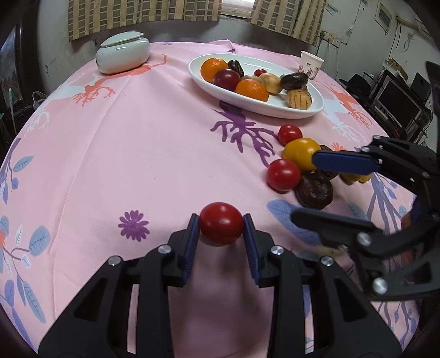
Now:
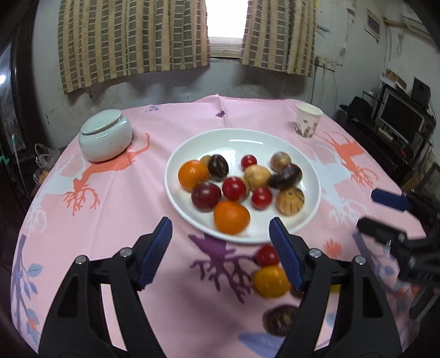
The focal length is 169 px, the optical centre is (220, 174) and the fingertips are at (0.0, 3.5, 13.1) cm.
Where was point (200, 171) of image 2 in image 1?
[222, 64]
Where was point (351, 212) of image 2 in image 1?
[350, 133]
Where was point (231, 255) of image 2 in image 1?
[251, 127]
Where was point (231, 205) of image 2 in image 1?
[253, 81]
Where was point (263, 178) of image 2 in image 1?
[276, 80]
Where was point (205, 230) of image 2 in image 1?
[229, 97]
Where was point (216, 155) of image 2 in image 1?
[235, 60]
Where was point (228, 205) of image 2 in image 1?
[249, 81]
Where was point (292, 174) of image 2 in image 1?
[302, 76]
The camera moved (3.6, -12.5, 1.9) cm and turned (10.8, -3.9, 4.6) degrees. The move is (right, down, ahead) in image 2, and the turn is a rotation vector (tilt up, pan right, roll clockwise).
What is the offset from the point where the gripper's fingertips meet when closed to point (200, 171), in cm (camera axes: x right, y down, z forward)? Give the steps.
In image 1: (222, 64)
Lens distortion: too large to triangulate
Depth by eye: about 23.9 cm
Right of the camera = (x - centre x) * depth / focal length = (200 - 220) * 23.9 / 169 = -2.8 cm
Down from the camera = (y - centre y) * depth / focal length = (171 - 174) * 23.9 / 169 = -0.4 cm
From the fingertips = (right, down, depth) - fingertips = (-2.8, -0.4, 23.9) - (0.0, 3.5, 13.1) = (-2.8, -3.9, 10.8) cm
Between the fingers? no
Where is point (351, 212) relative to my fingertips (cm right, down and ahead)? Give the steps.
In image 1: (350, 133)
Lens distortion: too large to triangulate
Depth by eye: about 23.4 cm
Right of the camera: about 23.9 cm
Down from the camera: about 6.9 cm
From the fingertips = (right, down, depth) - fingertips = (23.9, 6.9, 23.4) - (0.0, 3.5, 13.1) = (23.9, 3.4, 10.3) cm
Between the fingers? no
